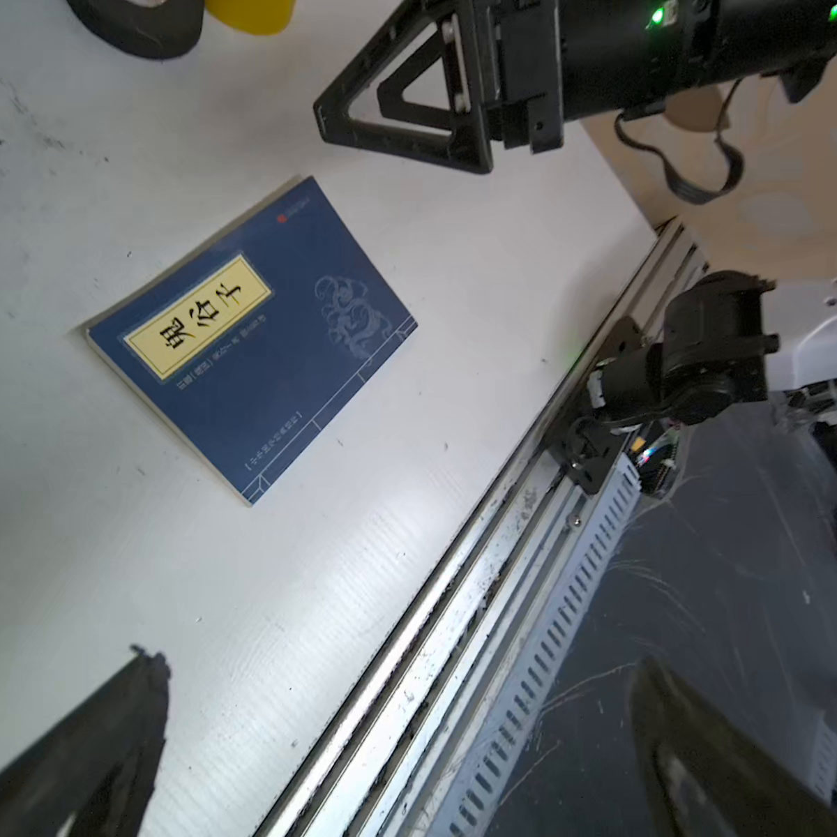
**Measured side to side, is the navy book at (249,344) larger than 10 centimetres? Return a boolean.**
true

